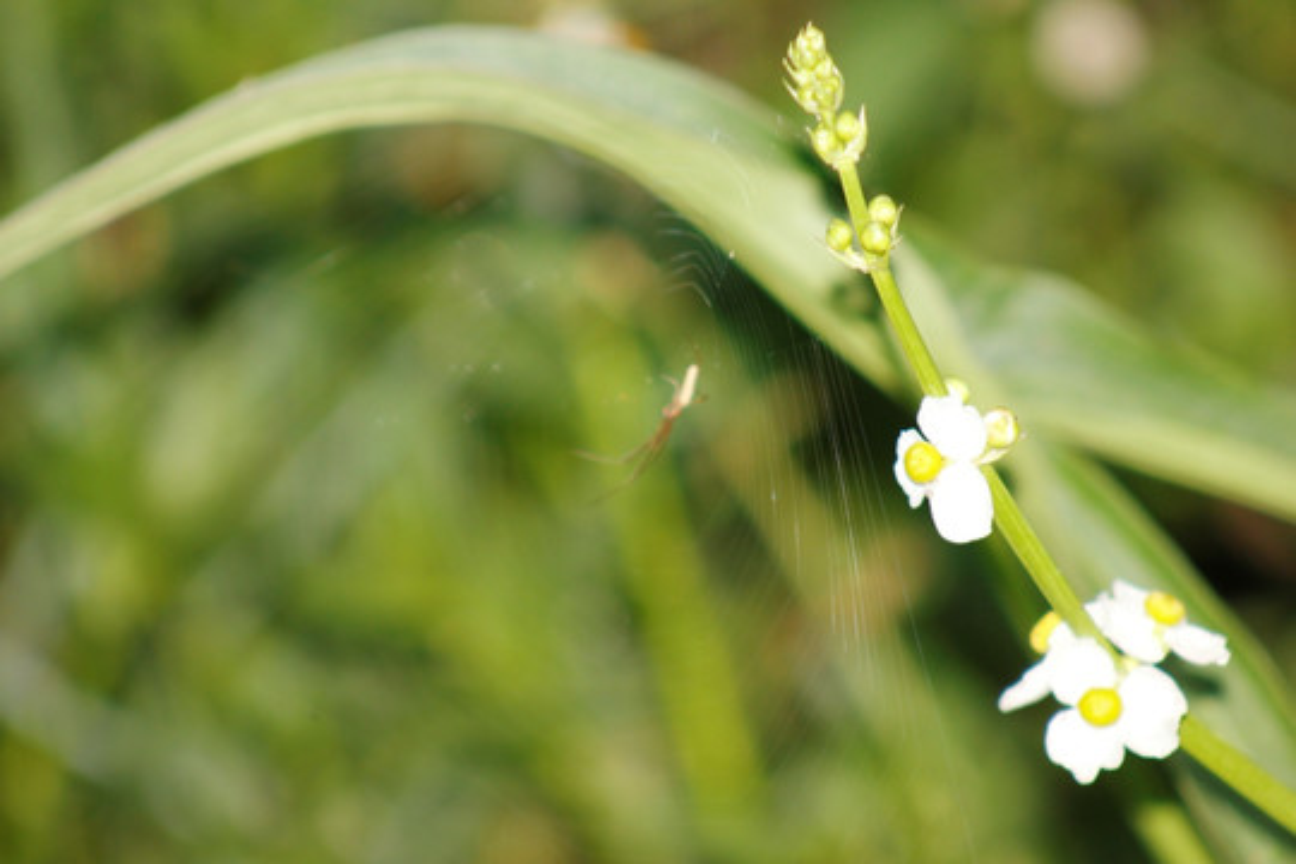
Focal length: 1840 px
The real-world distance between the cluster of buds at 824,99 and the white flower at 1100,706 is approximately 7.3 cm.
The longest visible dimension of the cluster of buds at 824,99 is 1.6 cm.
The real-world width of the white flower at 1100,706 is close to 1.8 cm.
